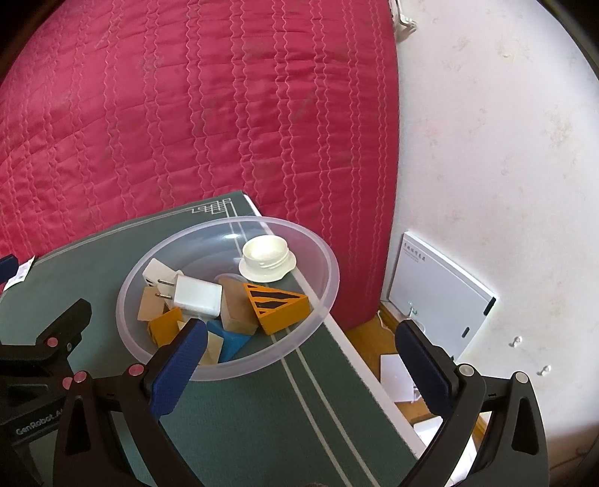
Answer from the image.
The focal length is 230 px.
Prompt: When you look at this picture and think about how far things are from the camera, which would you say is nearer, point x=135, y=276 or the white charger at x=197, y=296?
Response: white charger at x=197, y=296

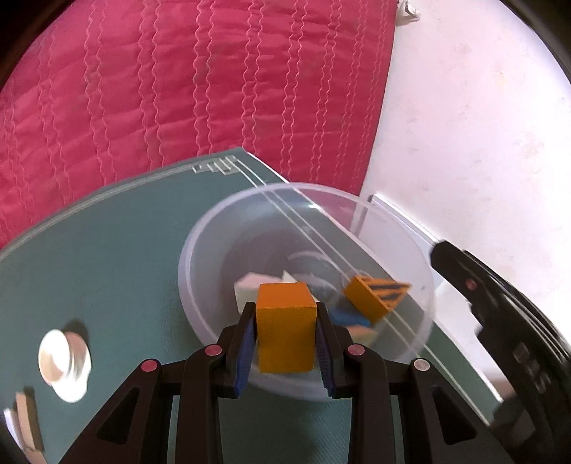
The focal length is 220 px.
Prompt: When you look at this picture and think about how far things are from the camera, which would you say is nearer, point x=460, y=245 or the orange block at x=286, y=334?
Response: orange block at x=286, y=334

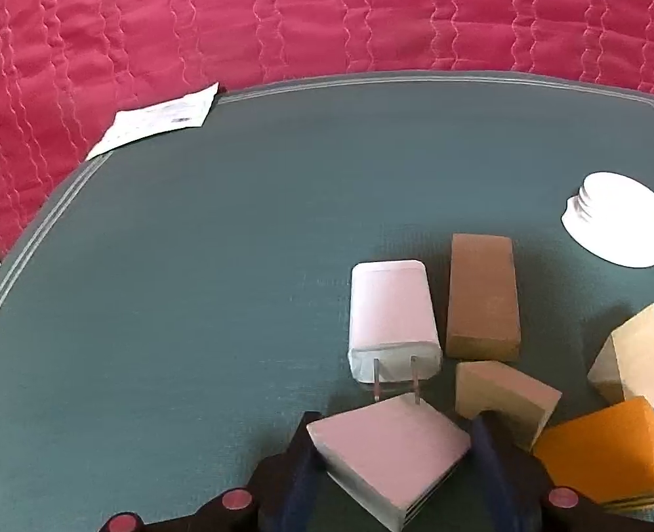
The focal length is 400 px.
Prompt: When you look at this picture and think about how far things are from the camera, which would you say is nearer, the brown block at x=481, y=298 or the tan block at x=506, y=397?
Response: tan block

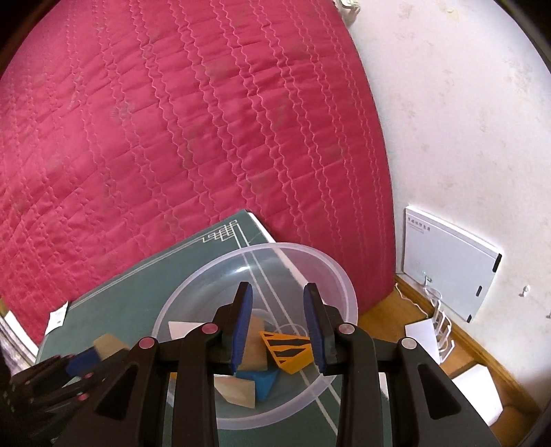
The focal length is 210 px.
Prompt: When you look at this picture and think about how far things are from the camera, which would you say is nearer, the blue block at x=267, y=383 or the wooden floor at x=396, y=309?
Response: blue block

